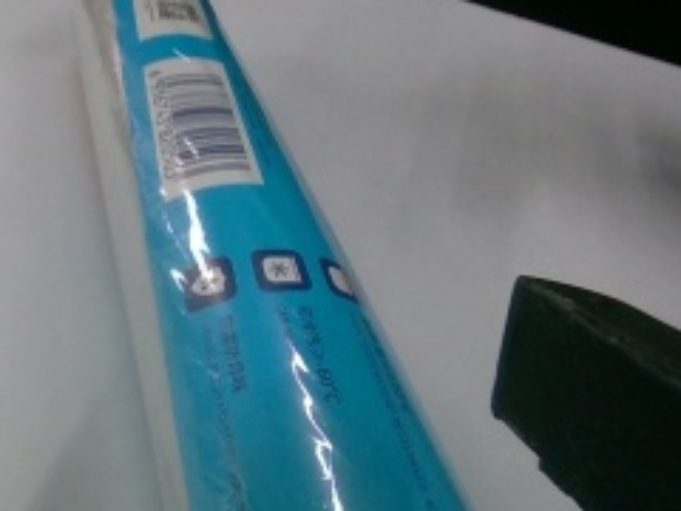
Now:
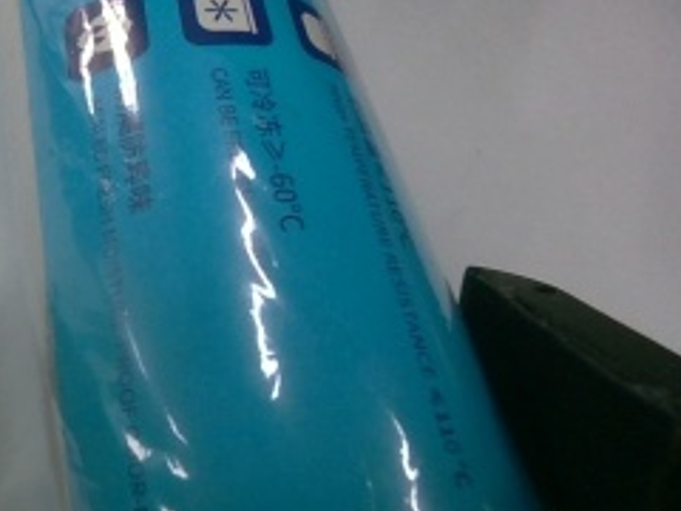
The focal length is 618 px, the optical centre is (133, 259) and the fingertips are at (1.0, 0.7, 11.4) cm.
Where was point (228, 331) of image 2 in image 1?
[303, 467]
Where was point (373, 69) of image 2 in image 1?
[381, 293]
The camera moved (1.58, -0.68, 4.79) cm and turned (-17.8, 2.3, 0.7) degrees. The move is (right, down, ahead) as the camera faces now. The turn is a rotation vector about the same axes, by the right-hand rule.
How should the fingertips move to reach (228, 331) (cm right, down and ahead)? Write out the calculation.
Same point in image 1: (303, 467)
Lens distortion: small
With the camera's turn undone = (303, 467) rotated by (17.8, -2.3, -0.7) degrees = (270, 265)
Disparity in y = 265 - 331 = -66 px
Pixels from centre = 265 - 259 = 6 px
Depth = (focal length · move down - pixels from centre · move ahead) / disparity = (618 · (-0.68) - 6 · 4.79) / (-66) = (-420.24 - 28.74) / (-66) = -448.98 / (-66) = 6.8 cm
Right of the camera = (x - centre x) · depth / focal length = (228 - 133) · 6.8 / 618 = 1.0 cm
Down from the camera = (y - centre y) · depth / focal length = (331 - 259) · 6.8 / 618 = 0.8 cm
From the fingertips = (right, down, depth) - fingertips = (1.0, 0.8, 6.8) - (1.0, 0.7, 11.4) = (0.0, 0.1, -4.6) cm
Between the fingers? maybe
